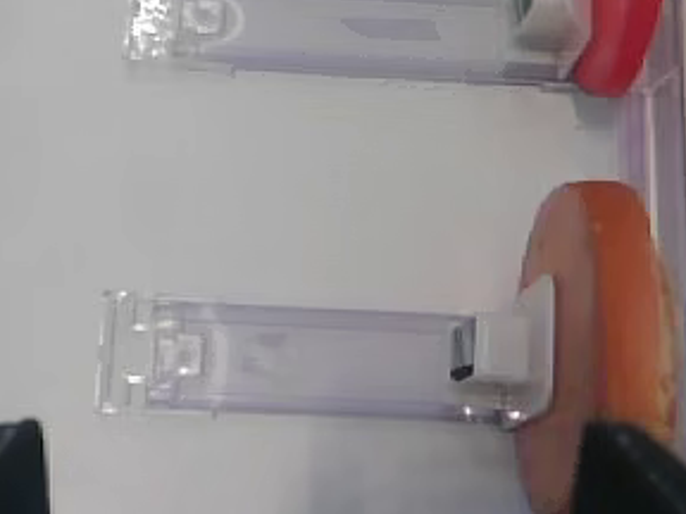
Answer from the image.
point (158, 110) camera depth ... 379mm
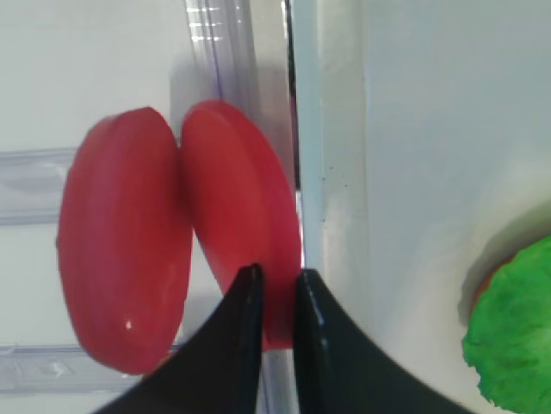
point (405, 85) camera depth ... 153mm
